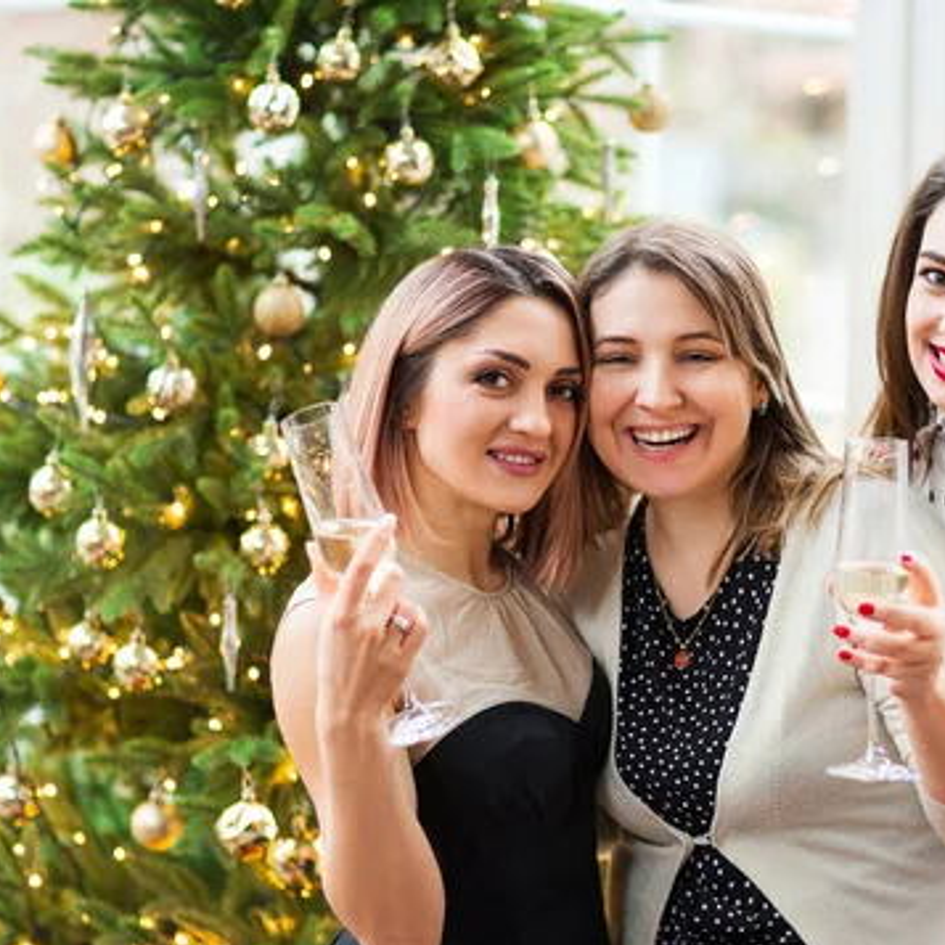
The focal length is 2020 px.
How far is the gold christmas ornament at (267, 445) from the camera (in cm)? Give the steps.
Edges: (265, 420), (281, 472)
True size ≈ 7.2 cm
Apparent size = √((281 - 265)² + (472 - 420)²) = 54 px
Distance = focal length · true size / apparent size = 2020 · 7.2 / 54 = 269.3 cm
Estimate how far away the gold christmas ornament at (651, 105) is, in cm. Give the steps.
Edges: (649, 83), (649, 133)
True size ≈ 7.4 cm
Apparent size = 133 - 83 = 50 px
Distance = focal length · true size / apparent size = 2020 · 7.4 / 50 = 299.0 cm
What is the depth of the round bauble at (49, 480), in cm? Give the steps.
Edges: (52, 450), (52, 516)
True size ≈ 8.9 cm
Apparent size = 516 - 450 = 66 px
Distance = focal length · true size / apparent size = 2020 · 8.9 / 66 = 272.4 cm
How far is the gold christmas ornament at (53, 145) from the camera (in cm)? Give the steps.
Edges: (58, 116), (58, 168)
True size ≈ 7.1 cm
Apparent size = 168 - 116 = 52 px
Distance = focal length · true size / apparent size = 2020 · 7.1 / 52 = 275.8 cm
